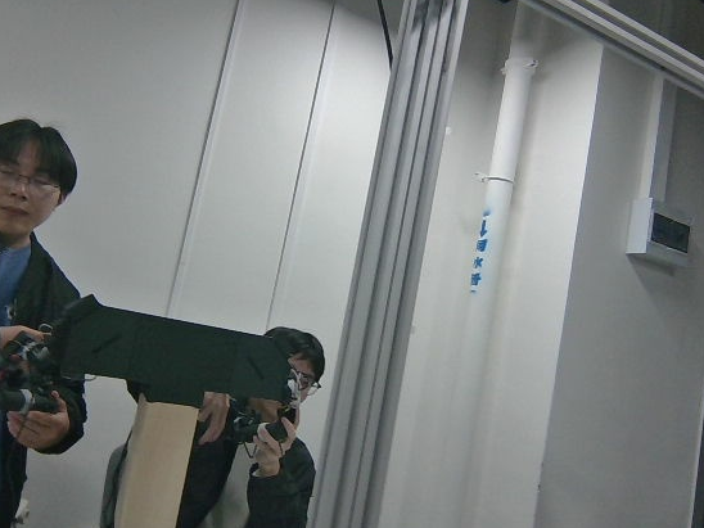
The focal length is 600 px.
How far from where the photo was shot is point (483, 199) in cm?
291.1

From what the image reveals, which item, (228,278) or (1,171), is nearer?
(1,171)

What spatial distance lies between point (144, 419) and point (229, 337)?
20.6 centimetres

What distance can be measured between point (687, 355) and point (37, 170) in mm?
2739

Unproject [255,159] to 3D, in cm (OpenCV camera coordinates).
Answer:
(-41.5, -44.5, 254.5)

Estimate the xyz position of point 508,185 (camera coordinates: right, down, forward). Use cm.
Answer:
(70.5, -35.5, 271.6)

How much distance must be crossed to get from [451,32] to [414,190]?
171mm

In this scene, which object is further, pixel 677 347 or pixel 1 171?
pixel 677 347

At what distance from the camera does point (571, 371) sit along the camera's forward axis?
2.423 m

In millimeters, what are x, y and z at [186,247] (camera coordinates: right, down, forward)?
(-666, -67, 2398)

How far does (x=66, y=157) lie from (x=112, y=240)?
3.148 ft

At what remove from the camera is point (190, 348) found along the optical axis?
1095 millimetres

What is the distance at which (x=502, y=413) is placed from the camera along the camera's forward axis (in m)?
2.548

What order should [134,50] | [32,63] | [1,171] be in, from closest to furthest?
1. [1,171]
2. [32,63]
3. [134,50]

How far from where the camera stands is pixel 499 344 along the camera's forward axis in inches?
104.63

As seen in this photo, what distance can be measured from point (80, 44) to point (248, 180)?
82.0 centimetres

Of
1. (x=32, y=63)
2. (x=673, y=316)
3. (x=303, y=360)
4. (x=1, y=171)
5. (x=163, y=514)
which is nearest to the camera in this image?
(x=163, y=514)

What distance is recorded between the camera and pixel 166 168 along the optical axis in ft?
7.837

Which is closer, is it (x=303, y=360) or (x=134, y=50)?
(x=303, y=360)

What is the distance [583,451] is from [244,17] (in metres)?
2.296

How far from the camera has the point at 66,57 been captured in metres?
2.235

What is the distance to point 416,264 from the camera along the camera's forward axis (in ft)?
1.967

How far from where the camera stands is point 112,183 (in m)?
2.295
